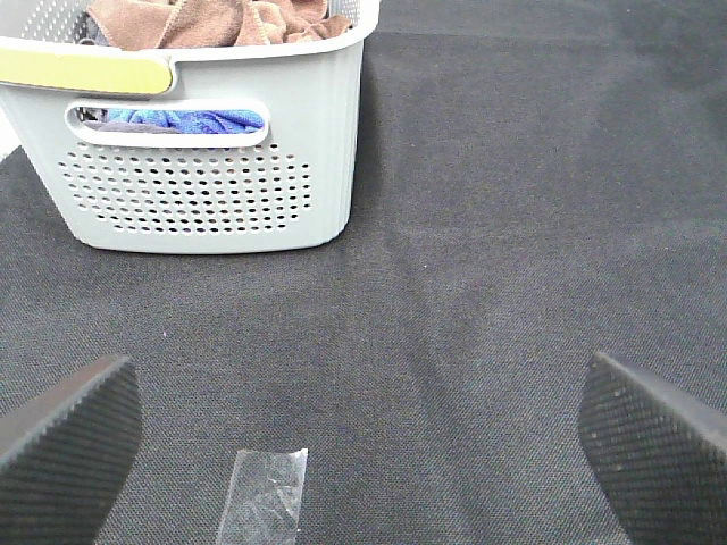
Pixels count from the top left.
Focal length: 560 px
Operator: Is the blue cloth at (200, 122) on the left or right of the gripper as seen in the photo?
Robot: left
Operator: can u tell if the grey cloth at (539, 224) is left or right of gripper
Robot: right
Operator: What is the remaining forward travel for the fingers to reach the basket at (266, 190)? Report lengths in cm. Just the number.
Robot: 27.8
